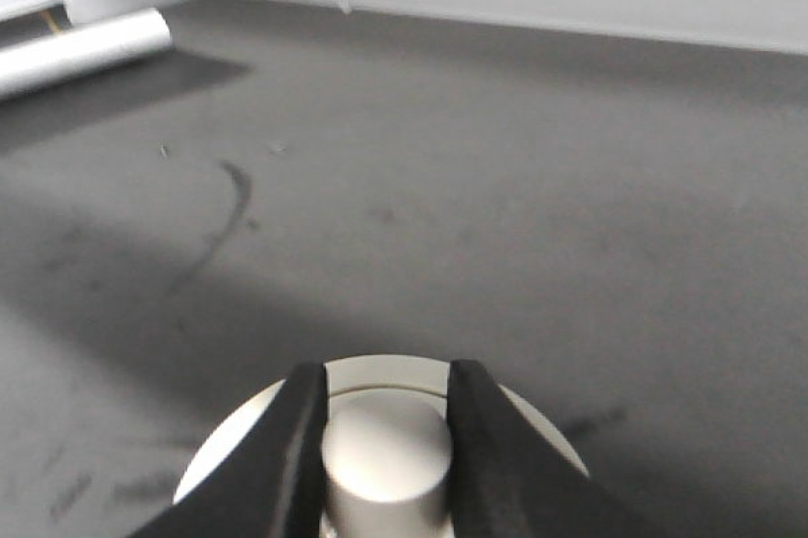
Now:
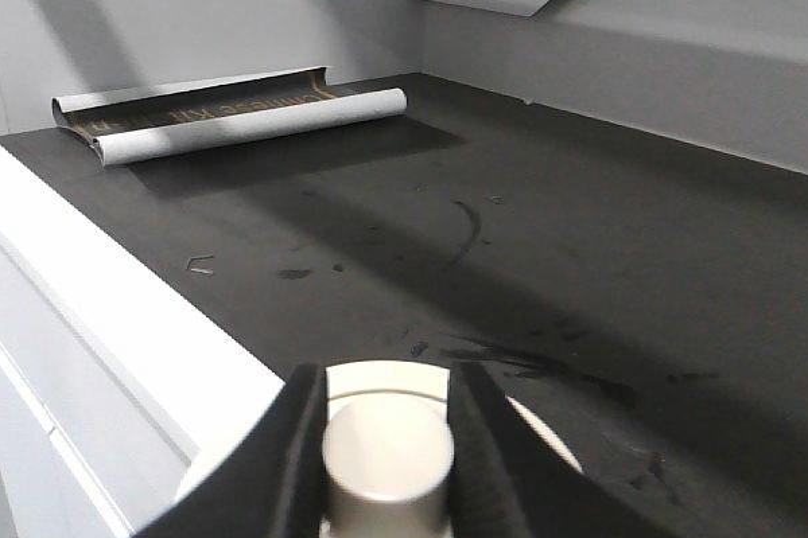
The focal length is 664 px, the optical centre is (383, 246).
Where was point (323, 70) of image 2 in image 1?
[62, 7]
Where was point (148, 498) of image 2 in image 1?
out of view
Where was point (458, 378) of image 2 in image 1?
on the gripper
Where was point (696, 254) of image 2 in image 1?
[567, 182]
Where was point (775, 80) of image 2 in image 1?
out of view
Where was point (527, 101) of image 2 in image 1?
[345, 9]
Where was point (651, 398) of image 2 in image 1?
hidden
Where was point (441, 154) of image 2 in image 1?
[214, 94]
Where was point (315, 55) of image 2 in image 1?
out of view
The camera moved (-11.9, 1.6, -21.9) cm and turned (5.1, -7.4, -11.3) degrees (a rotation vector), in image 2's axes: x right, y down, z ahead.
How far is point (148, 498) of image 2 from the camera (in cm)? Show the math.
In image 1: out of view, so can't triangulate
Depth ~ 45.5 cm
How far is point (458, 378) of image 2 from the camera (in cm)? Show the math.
In image 1: it moves with the camera, so can't triangulate
Depth ~ 11.0 cm
